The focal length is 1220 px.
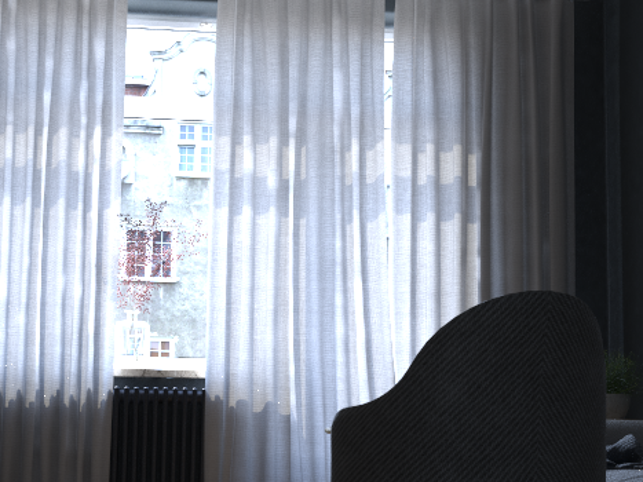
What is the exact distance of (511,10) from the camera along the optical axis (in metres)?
6.27

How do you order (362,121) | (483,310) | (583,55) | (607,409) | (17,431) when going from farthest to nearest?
(583,55), (362,121), (17,431), (607,409), (483,310)

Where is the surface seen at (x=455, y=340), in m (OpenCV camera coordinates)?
(0.27, 0.20, 2.45)

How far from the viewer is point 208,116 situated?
20.9 ft

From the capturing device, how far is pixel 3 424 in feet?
18.4

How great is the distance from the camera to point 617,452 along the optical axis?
13.7ft

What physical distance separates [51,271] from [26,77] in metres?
0.96

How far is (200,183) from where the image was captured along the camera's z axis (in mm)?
6349

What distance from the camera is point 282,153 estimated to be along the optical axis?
599cm

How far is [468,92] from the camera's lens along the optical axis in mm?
6154

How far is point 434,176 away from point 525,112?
1.92 feet

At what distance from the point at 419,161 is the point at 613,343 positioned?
1366 mm

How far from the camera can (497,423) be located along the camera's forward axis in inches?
96.1

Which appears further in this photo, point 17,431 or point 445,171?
point 445,171

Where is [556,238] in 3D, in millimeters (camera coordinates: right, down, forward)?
(1173, -9, 6091)

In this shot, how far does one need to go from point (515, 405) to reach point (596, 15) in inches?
177

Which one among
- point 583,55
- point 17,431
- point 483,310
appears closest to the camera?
point 483,310

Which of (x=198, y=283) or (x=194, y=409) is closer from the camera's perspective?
(x=194, y=409)

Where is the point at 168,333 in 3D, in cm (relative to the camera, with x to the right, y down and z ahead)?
(-78, 47, 621)

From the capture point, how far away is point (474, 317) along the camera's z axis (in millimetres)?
2451

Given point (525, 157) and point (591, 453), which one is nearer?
point (591, 453)

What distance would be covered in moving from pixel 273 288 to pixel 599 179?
6.03ft

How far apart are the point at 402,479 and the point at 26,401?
3.54 m
